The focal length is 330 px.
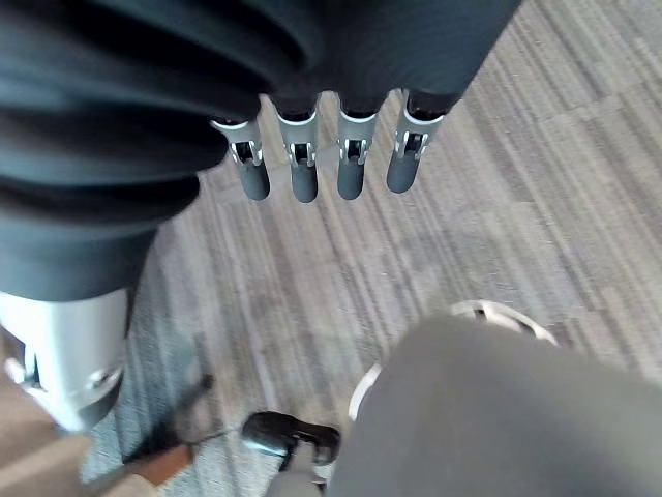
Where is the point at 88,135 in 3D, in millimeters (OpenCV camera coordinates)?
(-43, -25, 62)

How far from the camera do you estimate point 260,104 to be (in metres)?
0.077

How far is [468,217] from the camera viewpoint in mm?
649

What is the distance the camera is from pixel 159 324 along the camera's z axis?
0.692 meters

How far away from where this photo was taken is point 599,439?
9.6 cm

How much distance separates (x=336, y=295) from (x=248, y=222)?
25.3cm

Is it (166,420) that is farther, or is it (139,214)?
(166,420)

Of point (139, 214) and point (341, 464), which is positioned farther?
point (341, 464)

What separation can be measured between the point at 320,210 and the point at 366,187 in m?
0.110

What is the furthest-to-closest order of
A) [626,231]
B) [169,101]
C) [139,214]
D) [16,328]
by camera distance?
[626,231], [16,328], [139,214], [169,101]

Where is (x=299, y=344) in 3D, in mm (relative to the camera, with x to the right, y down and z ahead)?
(-32, 160, 653)

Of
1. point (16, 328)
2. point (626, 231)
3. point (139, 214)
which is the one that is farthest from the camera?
point (626, 231)

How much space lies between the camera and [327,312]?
0.657 meters

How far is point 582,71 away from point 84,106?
94.7 cm

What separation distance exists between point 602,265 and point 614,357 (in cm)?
16.2

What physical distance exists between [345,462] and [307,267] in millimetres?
529

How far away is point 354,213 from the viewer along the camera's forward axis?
0.694m

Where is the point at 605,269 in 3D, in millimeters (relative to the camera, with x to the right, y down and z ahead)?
(524, 10, 590)

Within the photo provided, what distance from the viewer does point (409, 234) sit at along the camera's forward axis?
2.178 ft

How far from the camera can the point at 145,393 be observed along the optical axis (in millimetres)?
667

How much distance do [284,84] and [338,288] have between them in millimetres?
605

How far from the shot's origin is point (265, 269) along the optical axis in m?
0.693

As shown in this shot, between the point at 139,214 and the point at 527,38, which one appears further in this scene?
the point at 527,38
